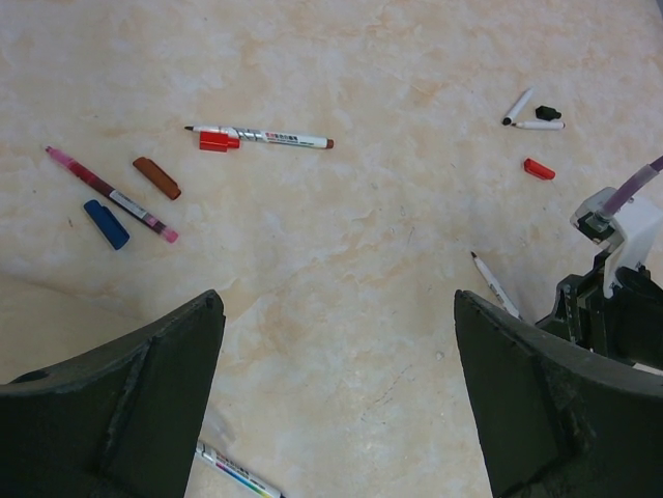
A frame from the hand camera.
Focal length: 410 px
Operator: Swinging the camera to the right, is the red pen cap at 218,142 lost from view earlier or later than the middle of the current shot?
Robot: earlier
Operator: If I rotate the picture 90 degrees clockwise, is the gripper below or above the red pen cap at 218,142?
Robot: below
